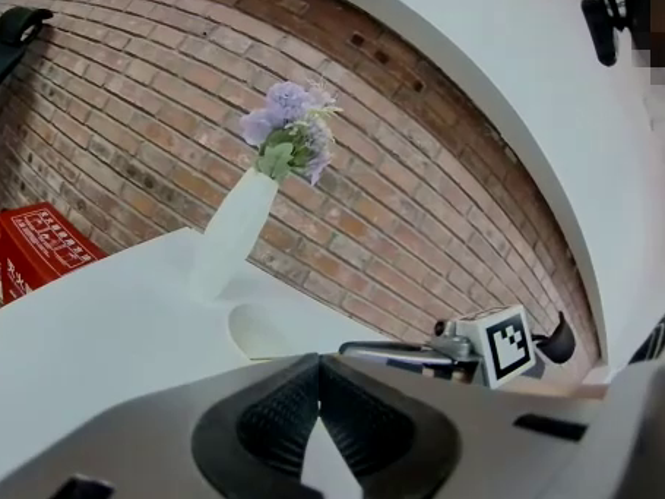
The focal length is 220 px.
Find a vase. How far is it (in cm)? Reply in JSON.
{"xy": [228, 239], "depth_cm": 30.2}
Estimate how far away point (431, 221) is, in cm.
57.5
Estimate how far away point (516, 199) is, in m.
0.58
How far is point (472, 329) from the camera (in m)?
0.18
